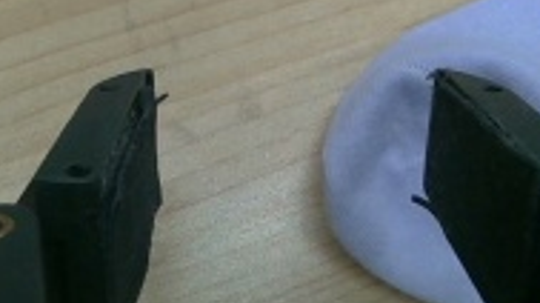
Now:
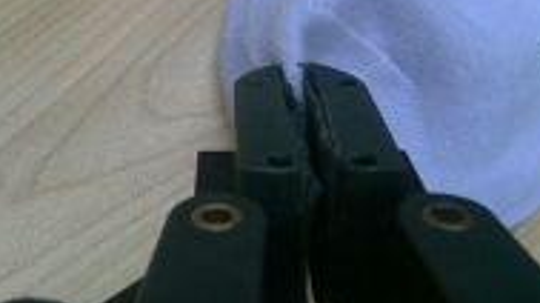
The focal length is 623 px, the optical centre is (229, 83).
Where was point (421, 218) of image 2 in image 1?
on the gripper
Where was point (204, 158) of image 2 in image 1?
on the gripper
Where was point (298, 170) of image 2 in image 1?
on the gripper
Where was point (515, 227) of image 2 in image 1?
out of view
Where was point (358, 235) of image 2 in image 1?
on the gripper
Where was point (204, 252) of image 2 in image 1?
on the gripper
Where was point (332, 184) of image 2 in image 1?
on the gripper
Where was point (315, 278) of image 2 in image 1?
on the gripper
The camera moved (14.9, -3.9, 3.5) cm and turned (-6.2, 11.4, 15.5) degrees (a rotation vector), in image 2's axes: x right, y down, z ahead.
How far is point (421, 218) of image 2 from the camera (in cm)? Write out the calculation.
Match in image 1: it moves with the camera, so can't triangulate
Depth ≈ 7.2 cm
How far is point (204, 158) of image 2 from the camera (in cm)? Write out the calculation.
Match in image 1: it moves with the camera, so can't triangulate
Depth ≈ 9.4 cm
